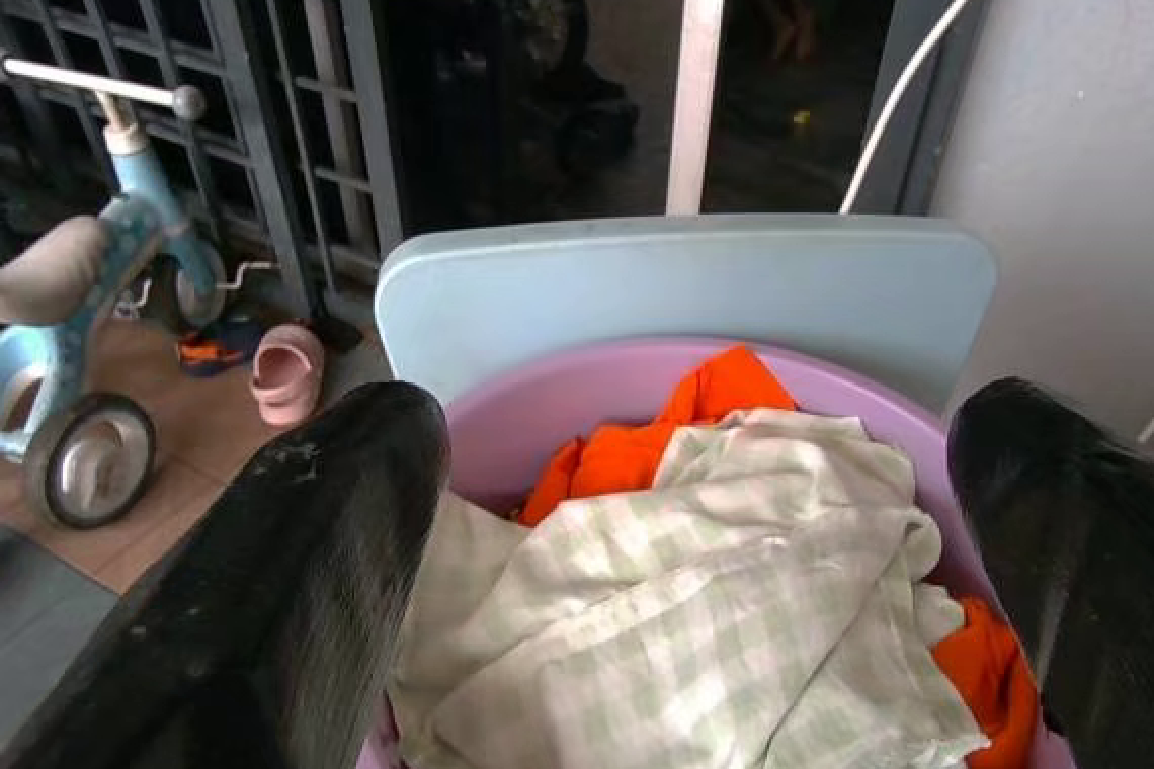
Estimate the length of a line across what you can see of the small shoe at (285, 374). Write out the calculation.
Physical size ≈ 9.4 cm
Opposite edges: (254, 372), (321, 378)
Size in the image = √((321 − 254)² + (378 − 372)²) = 67 px
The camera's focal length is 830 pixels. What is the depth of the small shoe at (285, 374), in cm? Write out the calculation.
Distance = focal length × physical size / size in the image = 830 × 9.4 / 67 = 116.4 cm
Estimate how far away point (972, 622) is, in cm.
37.5
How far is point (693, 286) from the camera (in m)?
0.478
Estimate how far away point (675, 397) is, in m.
0.469
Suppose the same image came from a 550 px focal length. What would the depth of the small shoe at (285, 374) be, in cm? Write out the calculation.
Distance = focal length × physical size / size in the image = 550 × 9.4 / 67 = 77.2 cm
